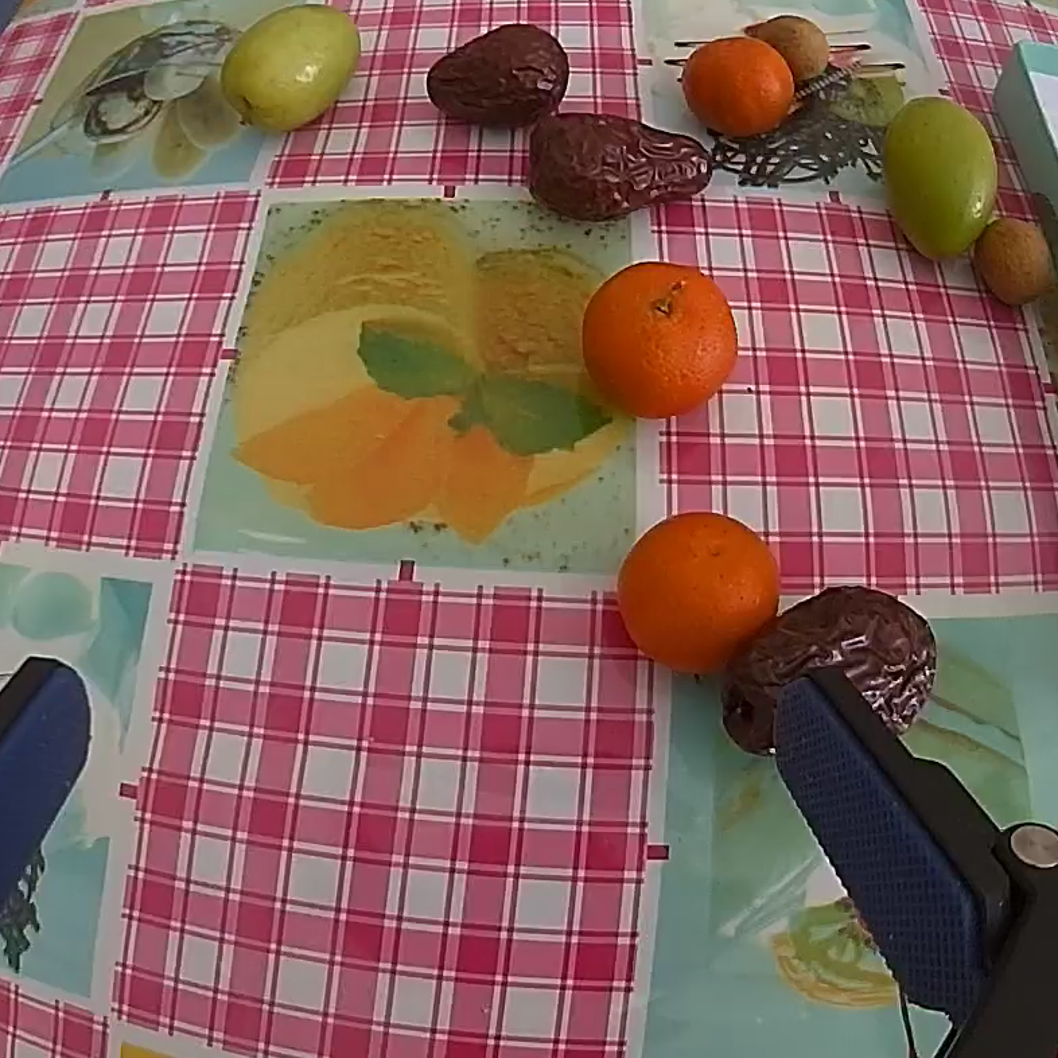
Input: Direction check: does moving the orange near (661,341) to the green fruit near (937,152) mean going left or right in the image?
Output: right
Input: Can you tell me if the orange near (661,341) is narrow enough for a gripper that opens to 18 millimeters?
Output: no
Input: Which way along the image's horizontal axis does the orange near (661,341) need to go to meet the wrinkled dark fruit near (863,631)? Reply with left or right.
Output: right
